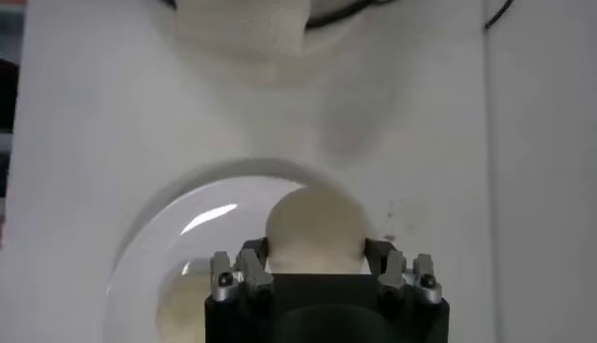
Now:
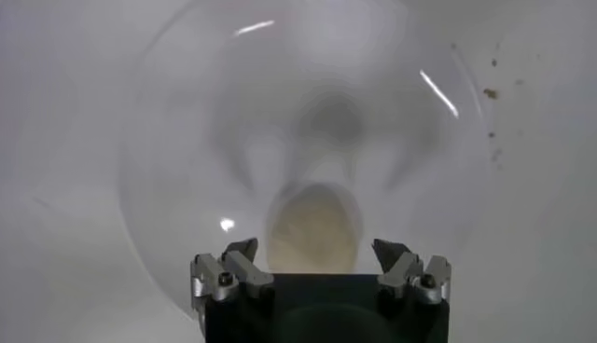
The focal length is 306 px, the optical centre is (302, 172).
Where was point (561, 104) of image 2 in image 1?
[418, 253]
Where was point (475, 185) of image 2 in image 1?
hidden
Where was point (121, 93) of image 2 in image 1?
[106, 278]
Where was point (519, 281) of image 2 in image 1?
out of view
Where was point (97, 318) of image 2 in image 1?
out of view
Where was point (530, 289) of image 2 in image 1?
out of view
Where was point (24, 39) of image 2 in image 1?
[34, 247]
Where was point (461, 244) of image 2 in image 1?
out of view
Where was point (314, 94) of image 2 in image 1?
hidden
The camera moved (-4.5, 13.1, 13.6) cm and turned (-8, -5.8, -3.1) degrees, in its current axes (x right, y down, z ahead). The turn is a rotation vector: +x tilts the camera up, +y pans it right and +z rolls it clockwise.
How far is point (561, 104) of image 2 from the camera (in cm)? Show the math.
Same point in image 1: (418, 253)
Lens distortion: small
Corrected for the turn = (418, 253) rotated by (8, 5.8, 3.1) degrees = (447, 218)
Parallax in x = 447 − 561 = -114 px
Pixels from centre = 447 − 302 = 145 px
Depth = (focal length × move right − pixels from centre × move ahead) / parallax = (306 × (-4.5) − 145 × 13.6) / (-114) = (-1377 − 1972) / (-114) = -3349 / (-114) = 29.4 cm
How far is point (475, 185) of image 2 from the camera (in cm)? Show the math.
Same point in image 1: hidden, so can't triangulate
Depth by eye ≈ 28.0 cm
